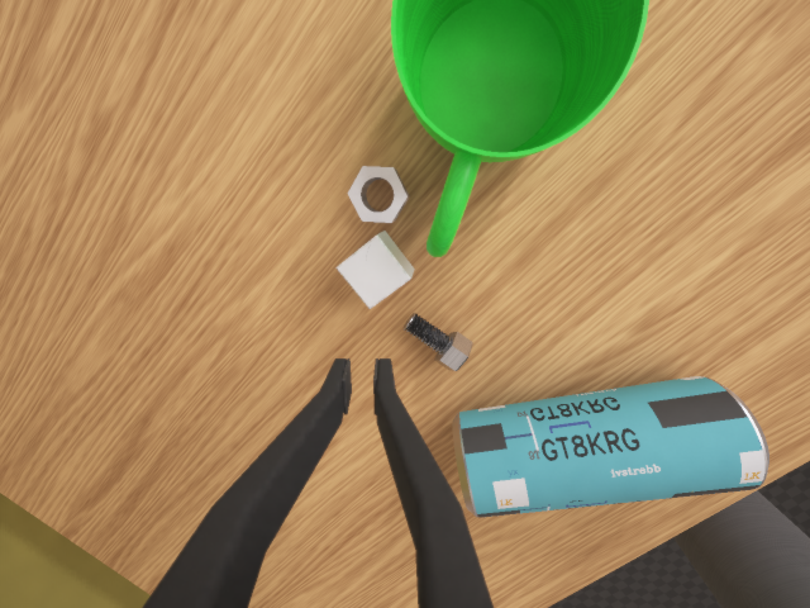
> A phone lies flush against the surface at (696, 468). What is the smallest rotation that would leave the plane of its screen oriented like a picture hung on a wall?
81 deg.
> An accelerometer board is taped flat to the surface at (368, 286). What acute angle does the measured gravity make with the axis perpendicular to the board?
0 deg.
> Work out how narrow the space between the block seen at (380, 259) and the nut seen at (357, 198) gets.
5 millimeters.
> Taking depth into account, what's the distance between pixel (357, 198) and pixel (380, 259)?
33 millimeters.
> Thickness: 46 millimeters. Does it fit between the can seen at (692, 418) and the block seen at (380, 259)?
Yes.
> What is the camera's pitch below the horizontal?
73 deg.
